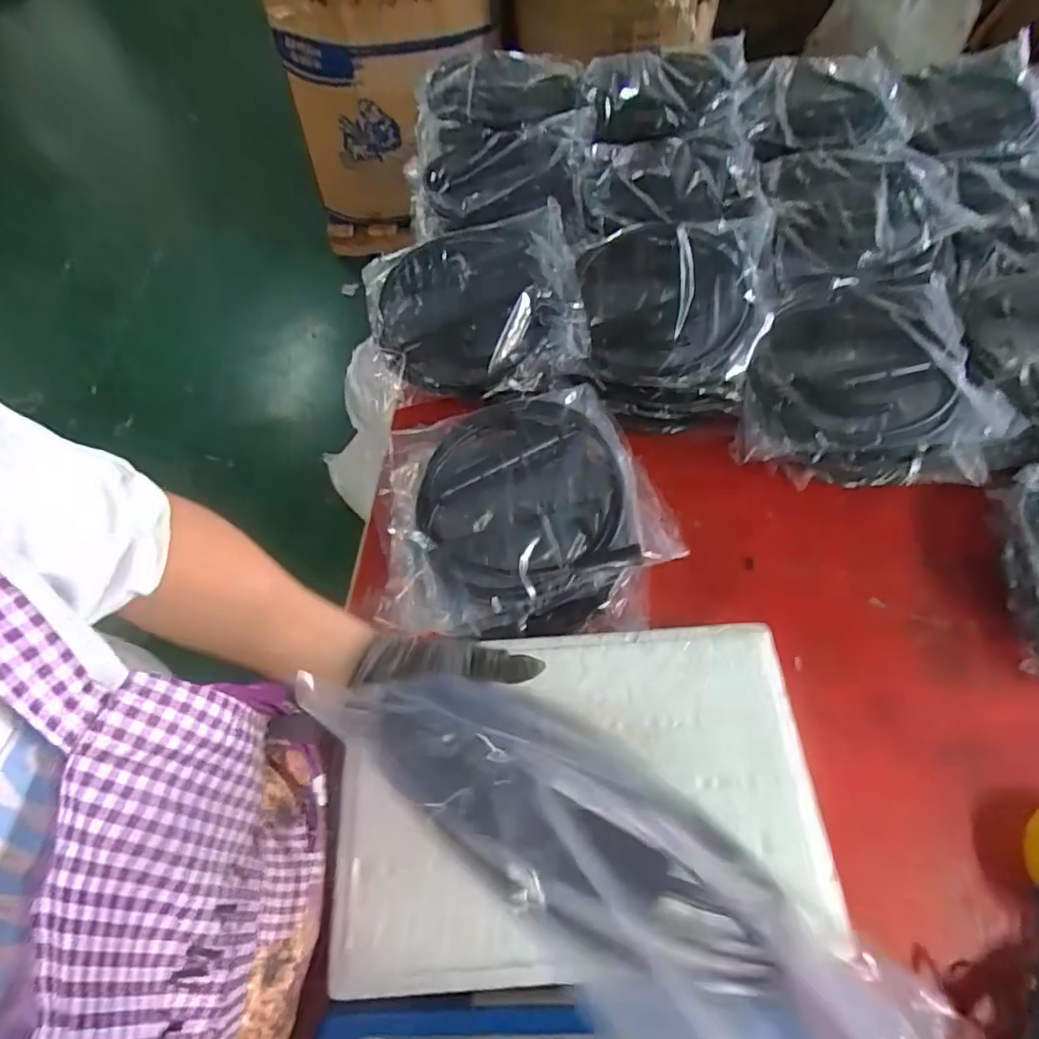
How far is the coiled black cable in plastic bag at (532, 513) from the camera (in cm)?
65.8
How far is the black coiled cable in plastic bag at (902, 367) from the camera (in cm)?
74.0
